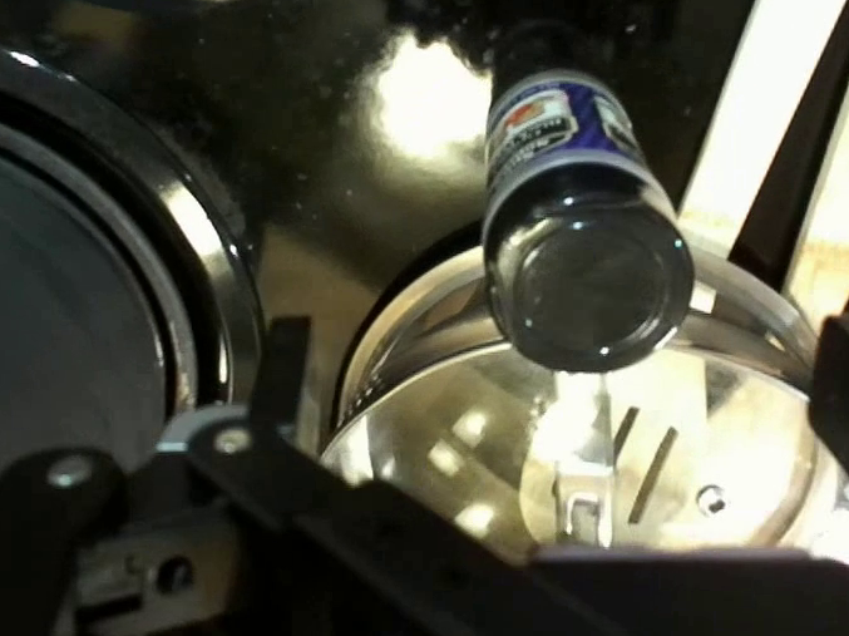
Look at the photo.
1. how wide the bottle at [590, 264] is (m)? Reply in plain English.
Measured across, the bottle at [590, 264] comes to 0.039 meters.
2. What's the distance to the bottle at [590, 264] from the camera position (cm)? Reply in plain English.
The bottle at [590, 264] sits 19.1 centimeters from the camera.
